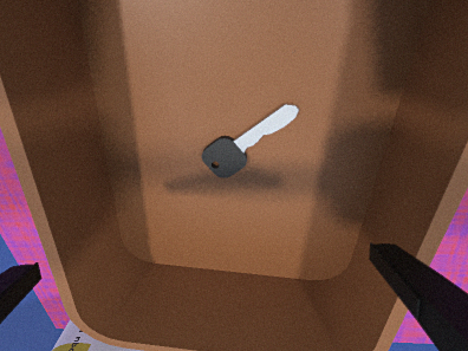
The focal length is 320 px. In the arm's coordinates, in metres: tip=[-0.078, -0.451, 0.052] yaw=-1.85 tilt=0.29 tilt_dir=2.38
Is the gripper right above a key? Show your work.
Key: pixel (236, 148)
Spot straight below the gripper: (227, 166)
Gap right in the picture ≈ 0.004 m
Gap up in the picture ≈ 0.011 m
Picture right, in the arm's axes = (cos(yaw), sin(yaw)) = (cos(-1.85), sin(-1.85)) = (-0.276, -0.961)
Picture up, in the arm's axes = (-sin(yaw), cos(yaw)) = (0.961, -0.276)
Move = gap right × picture right + gap up × picture up = 0.004 × (-0.276, -0.961) + 0.011 × (0.961, -0.276) = (0.009, -0.007) m
Goal = tip + move = (-0.078, -0.451) + (0.009, -0.007) = (-0.069, -0.458) m
Distance to move = √(0.009² + (-0.007)²) = 0.011 m
Lined up (within 0.02 m)? 0.011 < 0.02, so yes
